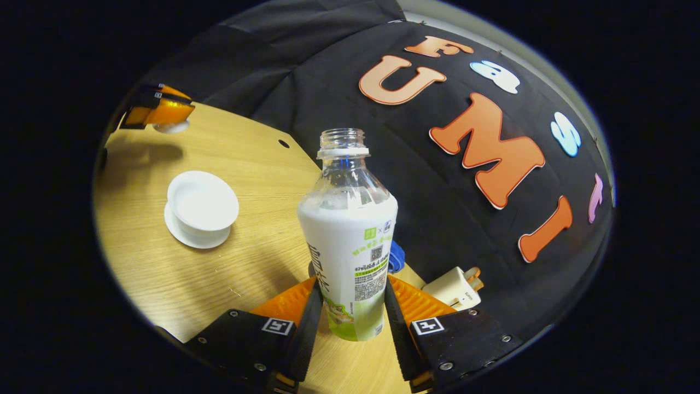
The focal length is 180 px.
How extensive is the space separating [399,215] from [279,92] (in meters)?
0.879

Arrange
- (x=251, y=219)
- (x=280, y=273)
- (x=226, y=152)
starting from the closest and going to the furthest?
(x=280, y=273) → (x=251, y=219) → (x=226, y=152)

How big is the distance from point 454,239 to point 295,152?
0.693 meters

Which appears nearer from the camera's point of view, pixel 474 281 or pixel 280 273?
pixel 280 273

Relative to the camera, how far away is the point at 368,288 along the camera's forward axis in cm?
9.7

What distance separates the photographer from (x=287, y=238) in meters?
0.310

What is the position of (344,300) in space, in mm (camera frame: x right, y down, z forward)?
(-5, 74, 99)

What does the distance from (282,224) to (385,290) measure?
27.4 centimetres

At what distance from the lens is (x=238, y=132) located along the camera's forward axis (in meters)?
0.491

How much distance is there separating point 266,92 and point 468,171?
956mm

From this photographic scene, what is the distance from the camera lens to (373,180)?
96mm

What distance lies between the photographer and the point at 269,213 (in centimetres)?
33.2

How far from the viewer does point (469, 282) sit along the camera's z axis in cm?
35.1

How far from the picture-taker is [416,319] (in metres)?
0.071

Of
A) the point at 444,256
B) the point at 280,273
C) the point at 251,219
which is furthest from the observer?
the point at 444,256

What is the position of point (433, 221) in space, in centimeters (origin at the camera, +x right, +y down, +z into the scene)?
(25.9, 6.9, 50.2)

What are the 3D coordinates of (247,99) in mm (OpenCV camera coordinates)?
(-495, -551, 579)

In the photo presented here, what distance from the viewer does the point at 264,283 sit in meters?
0.198

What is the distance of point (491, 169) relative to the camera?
39.2 cm

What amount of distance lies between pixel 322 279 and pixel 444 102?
0.642 m

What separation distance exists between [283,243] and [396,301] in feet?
0.812

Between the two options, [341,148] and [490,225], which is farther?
[490,225]

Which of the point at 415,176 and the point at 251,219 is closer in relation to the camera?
the point at 251,219
